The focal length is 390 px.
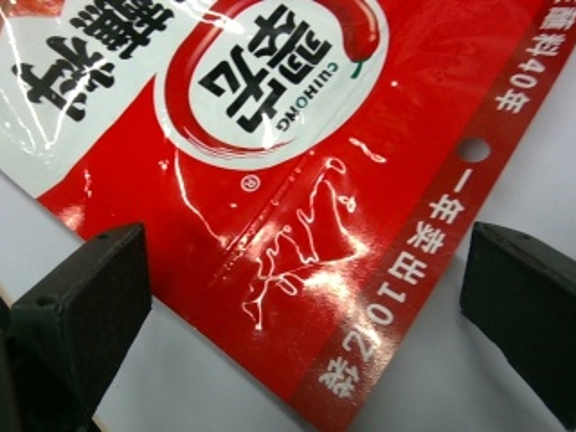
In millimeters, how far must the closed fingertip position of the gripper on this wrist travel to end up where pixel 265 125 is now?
35

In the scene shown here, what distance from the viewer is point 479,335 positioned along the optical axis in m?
0.103

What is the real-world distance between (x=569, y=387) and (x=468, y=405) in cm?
3.8

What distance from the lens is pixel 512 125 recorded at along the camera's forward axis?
10.3 cm

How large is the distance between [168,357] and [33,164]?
70mm

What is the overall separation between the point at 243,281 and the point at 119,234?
0.035 metres

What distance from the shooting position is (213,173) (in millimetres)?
112

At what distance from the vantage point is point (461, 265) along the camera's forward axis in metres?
0.107

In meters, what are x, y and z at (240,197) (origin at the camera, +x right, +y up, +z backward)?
(-0.013, 0.005, -0.109)

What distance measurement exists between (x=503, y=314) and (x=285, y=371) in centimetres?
5.0

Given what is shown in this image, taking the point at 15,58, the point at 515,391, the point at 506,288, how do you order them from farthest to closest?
the point at 15,58
the point at 515,391
the point at 506,288

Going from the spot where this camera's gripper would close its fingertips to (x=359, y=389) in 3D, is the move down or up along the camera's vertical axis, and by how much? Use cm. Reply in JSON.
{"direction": "down", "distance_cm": 3.3}

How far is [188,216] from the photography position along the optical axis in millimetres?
108

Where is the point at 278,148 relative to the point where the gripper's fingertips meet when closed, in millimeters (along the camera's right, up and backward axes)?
(-7, 26, 0)

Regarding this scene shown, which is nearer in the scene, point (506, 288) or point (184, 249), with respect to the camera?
point (506, 288)

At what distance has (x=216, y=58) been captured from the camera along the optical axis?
4.95 inches

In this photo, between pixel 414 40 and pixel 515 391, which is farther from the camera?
pixel 414 40

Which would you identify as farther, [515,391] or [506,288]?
[515,391]

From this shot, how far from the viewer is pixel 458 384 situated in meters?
0.100

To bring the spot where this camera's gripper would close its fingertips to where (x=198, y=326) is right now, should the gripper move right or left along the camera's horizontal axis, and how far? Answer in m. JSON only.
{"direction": "left", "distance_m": 0.028}

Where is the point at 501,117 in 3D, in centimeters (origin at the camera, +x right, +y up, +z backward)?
(5.6, 2.6, -10.5)

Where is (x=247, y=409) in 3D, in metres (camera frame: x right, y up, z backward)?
(-0.011, -0.050, -0.100)

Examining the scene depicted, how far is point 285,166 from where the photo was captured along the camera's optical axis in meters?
0.111

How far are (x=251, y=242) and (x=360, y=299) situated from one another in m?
0.032

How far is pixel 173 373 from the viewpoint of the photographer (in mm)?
104

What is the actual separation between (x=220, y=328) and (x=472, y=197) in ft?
0.236

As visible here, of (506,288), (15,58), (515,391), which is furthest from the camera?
(15,58)
